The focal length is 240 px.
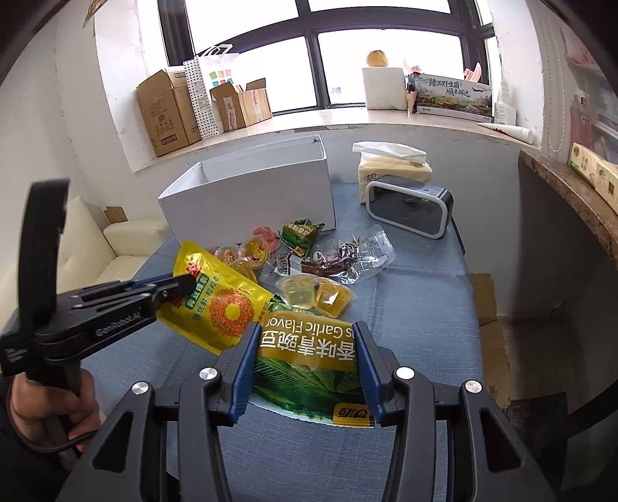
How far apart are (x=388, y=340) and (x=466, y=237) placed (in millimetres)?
559

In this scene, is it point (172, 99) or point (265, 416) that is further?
point (172, 99)

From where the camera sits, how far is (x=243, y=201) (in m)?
0.347

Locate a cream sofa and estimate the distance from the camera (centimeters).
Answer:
(101, 247), 97.6 centimeters

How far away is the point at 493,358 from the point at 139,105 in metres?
1.655

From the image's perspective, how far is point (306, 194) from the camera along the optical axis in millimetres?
341

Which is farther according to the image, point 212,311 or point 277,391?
point 212,311

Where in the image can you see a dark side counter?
[572,185]

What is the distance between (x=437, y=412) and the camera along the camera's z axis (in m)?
0.061

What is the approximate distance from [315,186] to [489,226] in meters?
0.558

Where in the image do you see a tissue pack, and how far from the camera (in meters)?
(394, 166), 0.365 meters

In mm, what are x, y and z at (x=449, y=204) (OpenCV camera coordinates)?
(208, -91, 288)

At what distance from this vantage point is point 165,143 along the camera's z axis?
0.825 meters

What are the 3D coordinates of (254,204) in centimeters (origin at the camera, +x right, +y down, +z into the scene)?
(-7.7, -9.6, 35.1)

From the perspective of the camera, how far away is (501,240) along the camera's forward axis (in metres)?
0.539

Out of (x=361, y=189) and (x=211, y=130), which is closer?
(x=361, y=189)

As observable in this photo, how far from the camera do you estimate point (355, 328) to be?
0.109 m

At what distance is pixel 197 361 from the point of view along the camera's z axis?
237 mm

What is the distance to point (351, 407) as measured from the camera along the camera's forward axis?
9.1 cm

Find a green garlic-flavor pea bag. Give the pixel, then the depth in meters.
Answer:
(309, 358), 0.102 meters

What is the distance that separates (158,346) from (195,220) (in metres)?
0.212
